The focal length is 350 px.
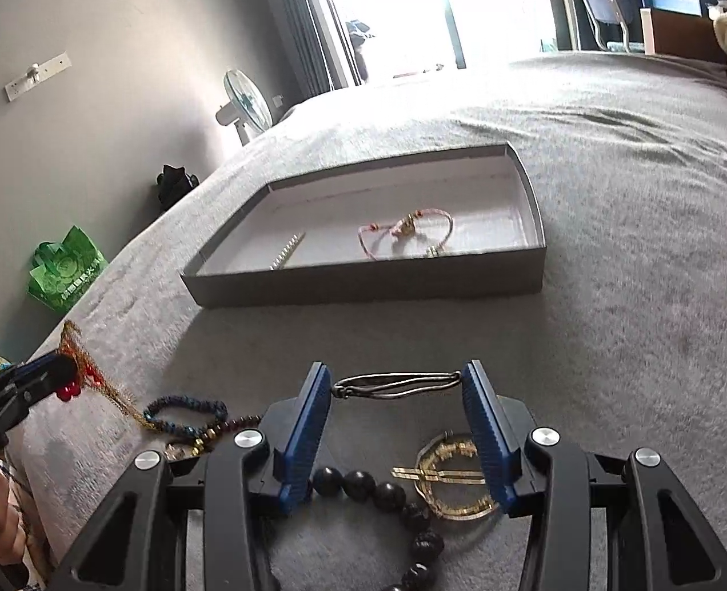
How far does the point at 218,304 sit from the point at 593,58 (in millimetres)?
1083

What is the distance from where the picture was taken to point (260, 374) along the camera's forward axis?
0.226 metres

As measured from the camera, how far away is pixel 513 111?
0.484 metres

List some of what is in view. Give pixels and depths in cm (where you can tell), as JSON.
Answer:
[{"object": "grey box", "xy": [374, 288], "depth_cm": 23.7}, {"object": "pink cord bracelet", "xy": [404, 231]}, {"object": "small clip", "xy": [286, 252], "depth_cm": 32.9}, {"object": "thin metal bangle", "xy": [398, 384]}]

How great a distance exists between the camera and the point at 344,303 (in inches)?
10.04

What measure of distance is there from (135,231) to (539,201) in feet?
5.480

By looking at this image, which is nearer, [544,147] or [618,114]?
[544,147]

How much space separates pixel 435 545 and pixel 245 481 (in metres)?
0.095

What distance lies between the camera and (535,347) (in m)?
0.178

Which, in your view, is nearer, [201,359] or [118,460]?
[118,460]

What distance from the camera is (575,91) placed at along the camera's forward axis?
50.8cm

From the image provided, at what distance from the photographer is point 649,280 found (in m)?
0.177

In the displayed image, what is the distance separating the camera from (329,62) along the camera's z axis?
7.188 ft

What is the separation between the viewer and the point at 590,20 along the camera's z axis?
1.269 m

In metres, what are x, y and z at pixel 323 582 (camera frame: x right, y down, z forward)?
(-0.020, 0.124, 0.115)

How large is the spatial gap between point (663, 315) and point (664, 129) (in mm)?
402

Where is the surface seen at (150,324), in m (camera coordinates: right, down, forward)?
(-0.222, 0.031, 0.317)
